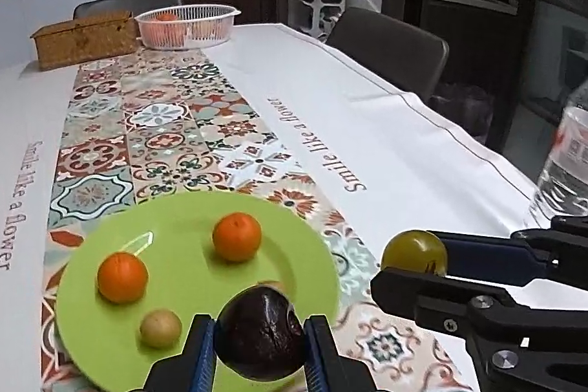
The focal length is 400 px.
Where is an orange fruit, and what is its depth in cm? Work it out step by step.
Location: (121, 281)
Endpoints: (114, 302), (130, 253)
Size in the image = sqrt((130 - 114)^2 + (302 - 253)^2) = 52 px
Actual size: about 3.9 cm
Depth = focal length * actual size / size in the image = 400 * 3.9 / 52 = 30.0 cm
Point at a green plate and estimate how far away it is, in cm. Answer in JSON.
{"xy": [168, 231], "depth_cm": 35.2}
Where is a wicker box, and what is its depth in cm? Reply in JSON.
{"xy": [103, 35], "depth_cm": 82.0}
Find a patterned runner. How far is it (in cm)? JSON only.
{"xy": [154, 123], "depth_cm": 55.2}
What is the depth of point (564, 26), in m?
0.927
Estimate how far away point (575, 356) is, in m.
0.072
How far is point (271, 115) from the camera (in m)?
0.566
